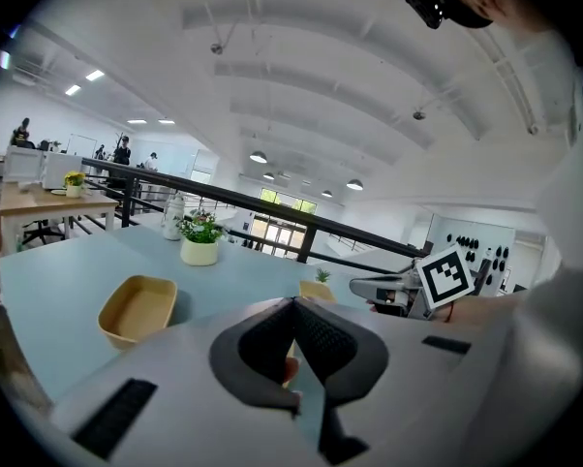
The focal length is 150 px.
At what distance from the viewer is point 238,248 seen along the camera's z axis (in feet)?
2.404

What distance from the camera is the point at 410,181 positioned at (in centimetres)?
357.5

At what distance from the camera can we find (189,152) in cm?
433.1

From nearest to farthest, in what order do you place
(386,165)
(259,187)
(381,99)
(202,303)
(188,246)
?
(202,303) → (188,246) → (381,99) → (386,165) → (259,187)

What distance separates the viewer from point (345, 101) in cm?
253.9

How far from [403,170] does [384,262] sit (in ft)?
11.096

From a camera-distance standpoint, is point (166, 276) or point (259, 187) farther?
point (259, 187)

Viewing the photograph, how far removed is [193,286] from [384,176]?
19.507 feet

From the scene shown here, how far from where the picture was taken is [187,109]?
2.191m

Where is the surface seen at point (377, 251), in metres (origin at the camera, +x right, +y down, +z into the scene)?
(1.679, 0.368, 2.633)

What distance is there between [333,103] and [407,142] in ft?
7.574

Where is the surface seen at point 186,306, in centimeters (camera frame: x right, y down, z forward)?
(-24.0, 17.1, 27.8)

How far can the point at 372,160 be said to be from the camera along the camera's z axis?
4.308 metres

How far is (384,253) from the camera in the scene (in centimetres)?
263.9

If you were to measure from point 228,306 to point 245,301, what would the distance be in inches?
2.05

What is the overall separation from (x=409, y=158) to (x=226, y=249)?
5421 millimetres

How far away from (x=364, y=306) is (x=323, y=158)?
5317 mm

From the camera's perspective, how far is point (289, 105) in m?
3.127

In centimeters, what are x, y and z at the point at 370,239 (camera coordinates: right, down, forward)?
(53.4, 4.7, 92.1)

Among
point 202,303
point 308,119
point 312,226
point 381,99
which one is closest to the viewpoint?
point 202,303

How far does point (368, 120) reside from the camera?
286.2 cm

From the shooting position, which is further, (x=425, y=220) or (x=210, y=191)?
(x=425, y=220)
